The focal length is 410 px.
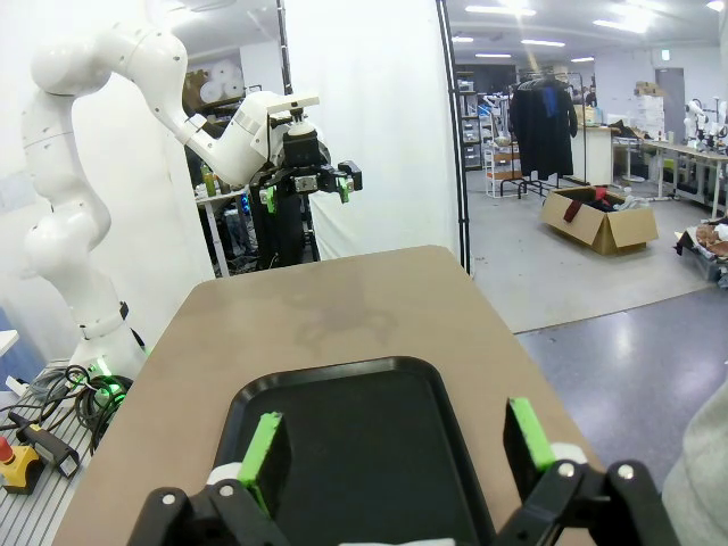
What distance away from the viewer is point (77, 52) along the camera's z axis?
1.676 ft

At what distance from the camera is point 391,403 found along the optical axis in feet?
1.494

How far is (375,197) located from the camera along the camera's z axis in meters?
2.271

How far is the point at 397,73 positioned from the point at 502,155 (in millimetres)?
3603

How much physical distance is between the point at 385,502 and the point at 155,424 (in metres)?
0.328

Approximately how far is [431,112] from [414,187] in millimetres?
425

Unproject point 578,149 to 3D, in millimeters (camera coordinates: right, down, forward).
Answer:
(2899, -1762, 4616)

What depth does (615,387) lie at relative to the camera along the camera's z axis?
161.1 centimetres

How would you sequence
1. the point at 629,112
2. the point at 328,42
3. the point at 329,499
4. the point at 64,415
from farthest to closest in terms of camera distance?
the point at 629,112 > the point at 328,42 > the point at 64,415 > the point at 329,499

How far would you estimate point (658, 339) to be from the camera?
1810mm

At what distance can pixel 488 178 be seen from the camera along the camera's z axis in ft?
17.252

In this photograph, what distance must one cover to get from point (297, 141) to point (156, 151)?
55.22 inches

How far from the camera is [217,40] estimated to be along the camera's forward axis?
405.9 centimetres

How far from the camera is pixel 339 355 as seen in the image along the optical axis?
22.36 inches

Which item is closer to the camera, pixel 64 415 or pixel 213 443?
pixel 213 443

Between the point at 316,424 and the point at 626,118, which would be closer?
the point at 316,424

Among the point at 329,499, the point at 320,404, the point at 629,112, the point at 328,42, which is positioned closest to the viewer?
the point at 329,499

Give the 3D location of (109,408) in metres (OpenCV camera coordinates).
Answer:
(-0.470, 0.237, 0.681)

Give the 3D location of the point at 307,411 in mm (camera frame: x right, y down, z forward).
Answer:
(-54, 146, 469)

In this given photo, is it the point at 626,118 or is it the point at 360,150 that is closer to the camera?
the point at 360,150

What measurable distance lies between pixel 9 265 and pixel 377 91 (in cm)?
227.2

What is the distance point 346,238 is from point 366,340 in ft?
6.144

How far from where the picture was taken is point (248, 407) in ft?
1.617
